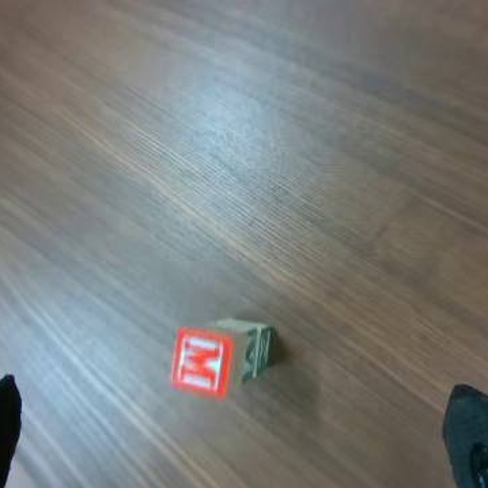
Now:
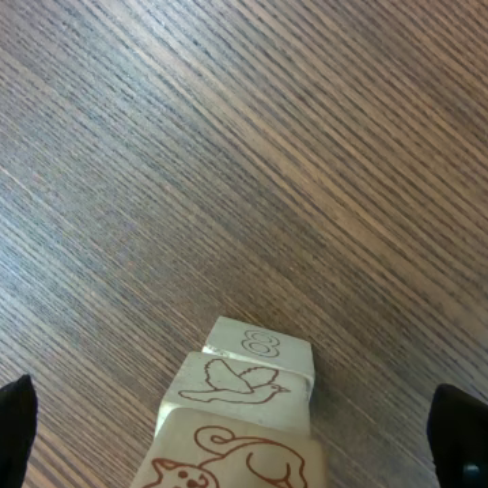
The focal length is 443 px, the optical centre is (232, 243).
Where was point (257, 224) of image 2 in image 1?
[237, 278]
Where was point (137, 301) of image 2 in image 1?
[189, 320]
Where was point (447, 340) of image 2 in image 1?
[327, 321]
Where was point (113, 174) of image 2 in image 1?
[175, 264]
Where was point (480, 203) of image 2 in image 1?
[329, 257]
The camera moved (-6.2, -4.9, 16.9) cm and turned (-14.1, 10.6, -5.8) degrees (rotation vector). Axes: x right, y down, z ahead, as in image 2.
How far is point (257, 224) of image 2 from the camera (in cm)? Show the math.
In image 1: (237, 278)
Lens distortion: small
Without the rotation = (237, 278) rotated by (14.1, -10.6, 5.8) degrees = (156, 164)
Disparity in x = 156 - 257 = -101 px
Pixels from centre = 156 - 232 = -76 px
Depth = (focal length · move right - pixels from centre · move ahead) / disparity = (443 · (-6.2) - (-76) · 16.9) / (-101) = (-2746.6 - (-1284.4)) / (-101) = -1462.2 / (-101) = 14.5 cm
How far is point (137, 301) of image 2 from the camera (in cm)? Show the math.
In image 1: (189, 320)
Lens distortion: small
Without the rotation = (189, 320) rotated by (14.1, -10.6, 5.8) degrees = (102, 202)
Disparity in y = 202 - 301 = -99 px
Pixels from centre = 202 - 243 = -41 px
Depth = (focal length · move down - pixels from centre · move ahead) / disparity = (443 · (-4.9) - (-41) · 16.9) / (-99) = (-2170.7 - (-692.9)) / (-99) = -1477.8 / (-99) = 14.9 cm
